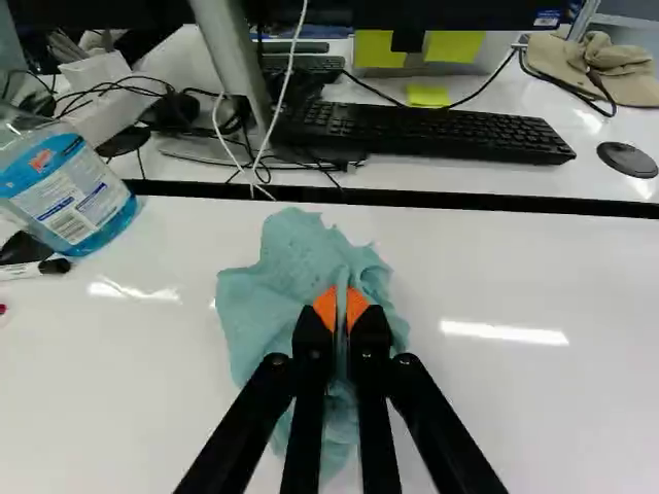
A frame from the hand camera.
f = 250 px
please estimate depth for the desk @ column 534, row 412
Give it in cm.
The depth is 20 centimetres.

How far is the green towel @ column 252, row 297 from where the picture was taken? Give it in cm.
Maybe 20 centimetres.

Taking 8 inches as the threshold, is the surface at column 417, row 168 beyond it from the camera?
yes

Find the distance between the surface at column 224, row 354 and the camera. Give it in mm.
Around 228 millimetres.

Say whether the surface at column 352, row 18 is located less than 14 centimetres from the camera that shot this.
no

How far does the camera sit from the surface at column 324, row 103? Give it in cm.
The surface at column 324, row 103 sits about 42 centimetres away.

